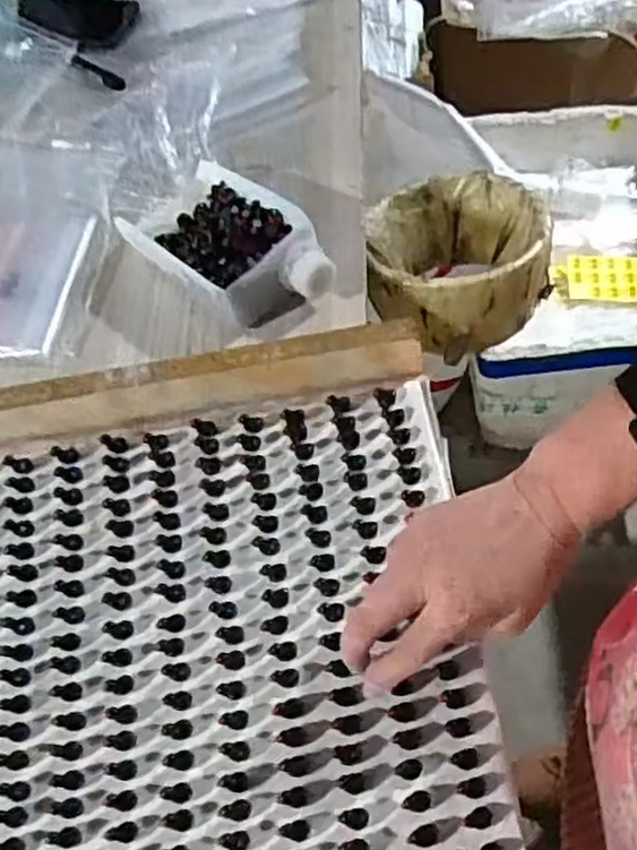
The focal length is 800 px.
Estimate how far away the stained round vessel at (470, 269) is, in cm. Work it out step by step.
Opposite edges: (453, 175), (453, 365)
Real size ≈ 18.3 cm
Size in pixels = 365 - 175 = 190 px
Depth = focal length * real size / size in pixels = 800 * 18.3 / 190 = 77.1 cm
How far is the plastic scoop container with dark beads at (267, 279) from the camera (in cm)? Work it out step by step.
Opposite edges: (174, 197), (319, 300)
Real size ≈ 15.0 cm
Size in pixels = sqrt((319 - 174)^2 + (300 - 197)^2) = 178 px
Depth = focal length * real size / size in pixels = 800 * 15.0 / 178 = 67.4 cm
